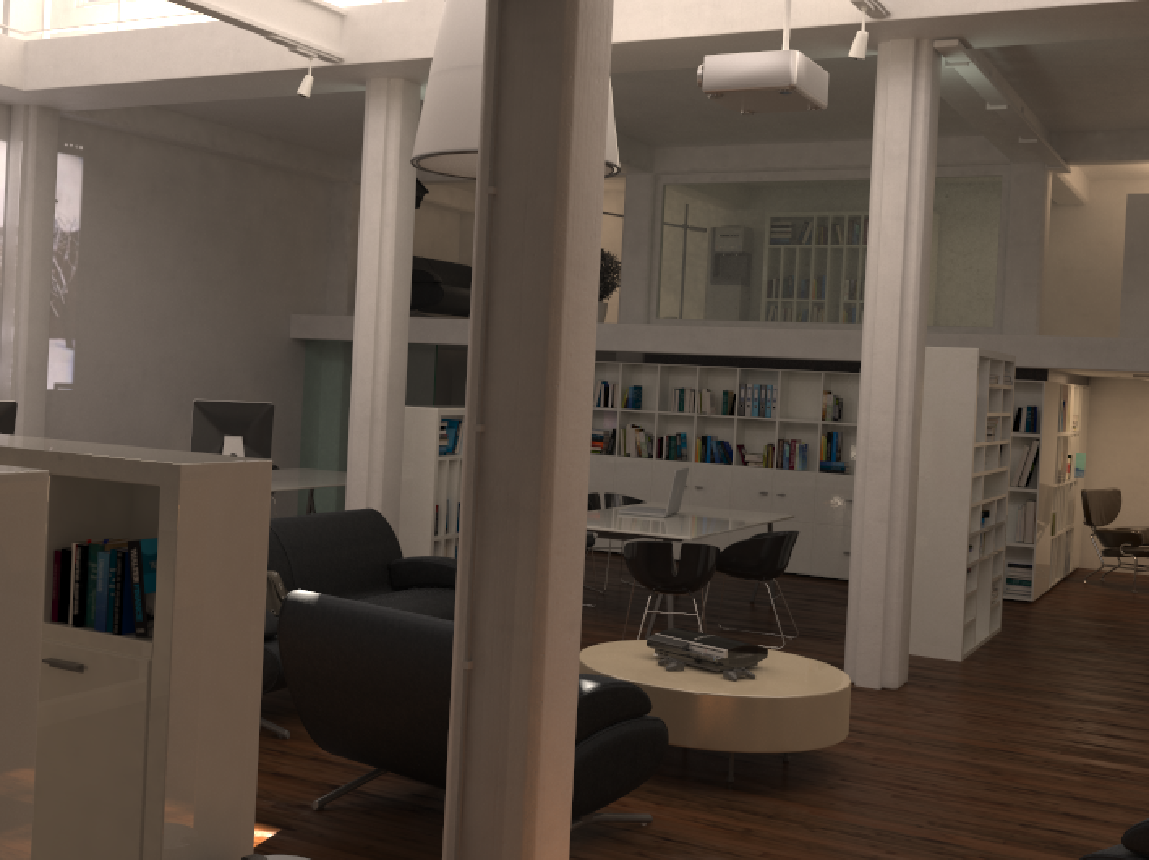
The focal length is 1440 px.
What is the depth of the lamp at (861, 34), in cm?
1008.5
